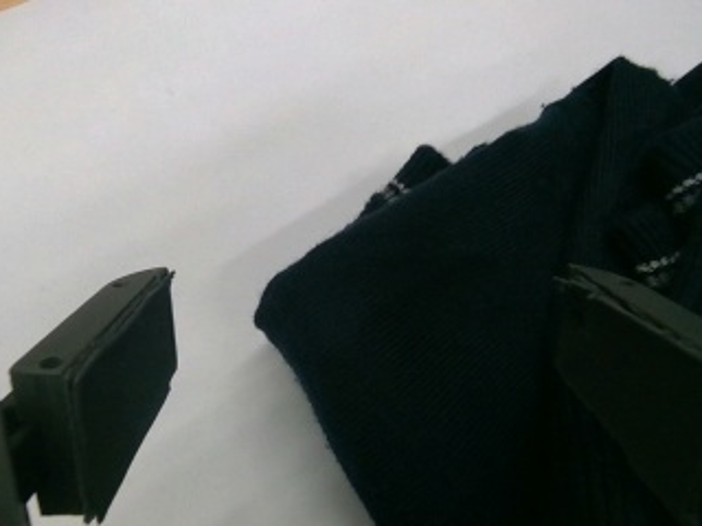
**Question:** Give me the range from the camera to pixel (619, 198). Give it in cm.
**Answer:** Roughly 14.7 cm

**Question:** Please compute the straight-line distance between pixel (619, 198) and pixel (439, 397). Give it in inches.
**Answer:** Roughly 3.2 in

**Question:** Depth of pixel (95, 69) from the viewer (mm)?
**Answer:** Roughly 207 mm

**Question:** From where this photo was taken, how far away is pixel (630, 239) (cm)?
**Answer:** Roughly 13.7 cm

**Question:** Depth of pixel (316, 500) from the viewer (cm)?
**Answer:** Roughly 13.5 cm

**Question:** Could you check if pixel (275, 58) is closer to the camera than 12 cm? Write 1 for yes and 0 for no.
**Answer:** 0

